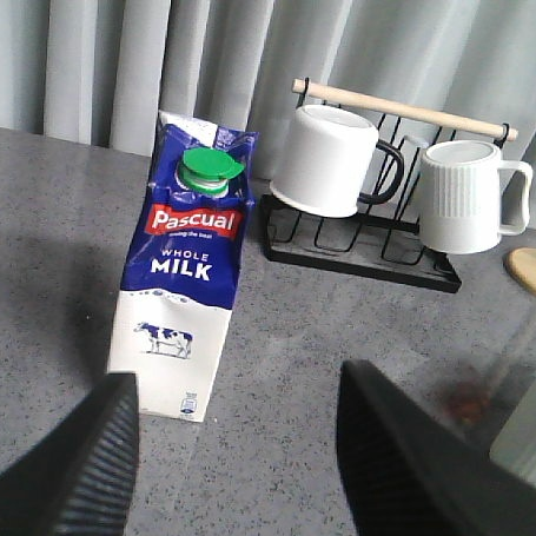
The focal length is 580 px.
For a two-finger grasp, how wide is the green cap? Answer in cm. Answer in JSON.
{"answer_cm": 2.9}

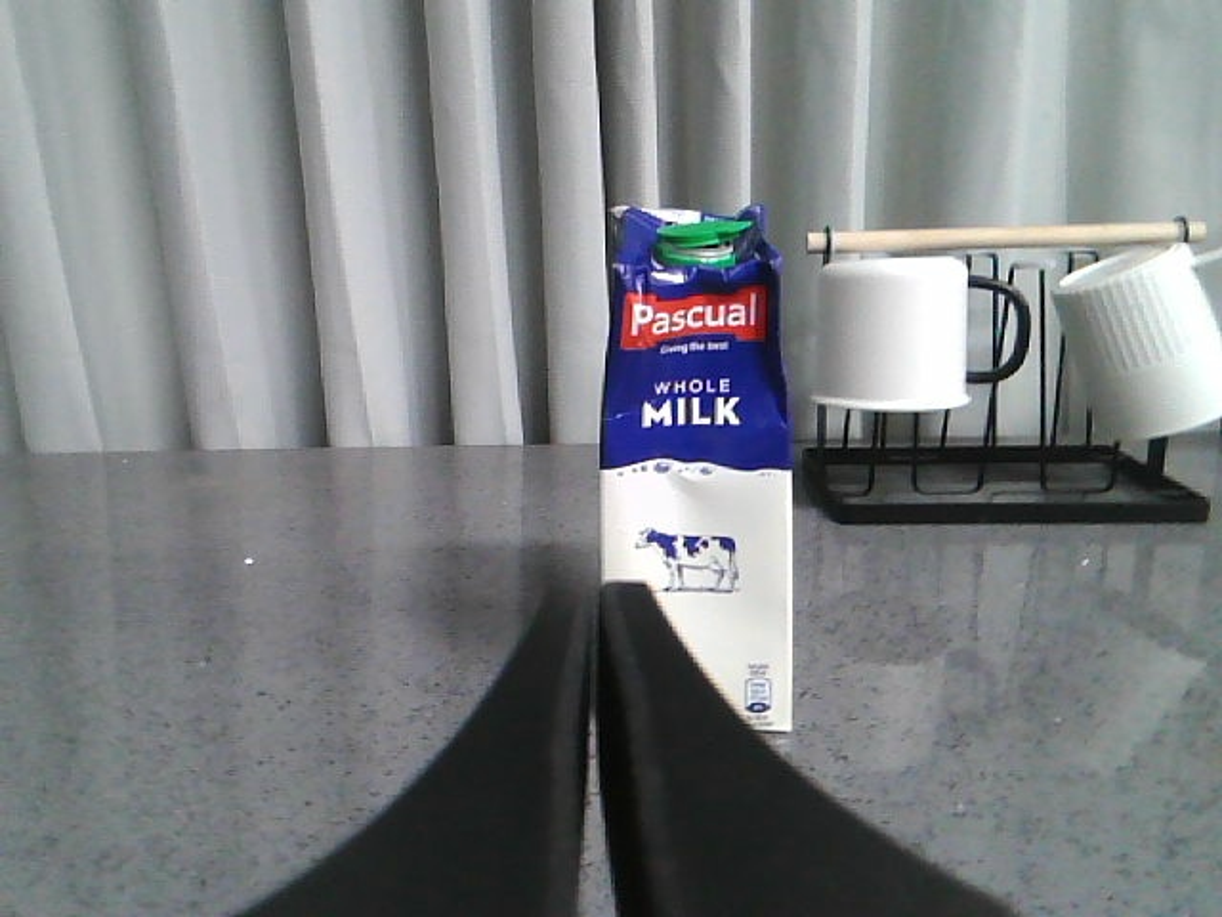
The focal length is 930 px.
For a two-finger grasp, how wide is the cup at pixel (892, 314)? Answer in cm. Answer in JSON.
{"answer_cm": 8.7}

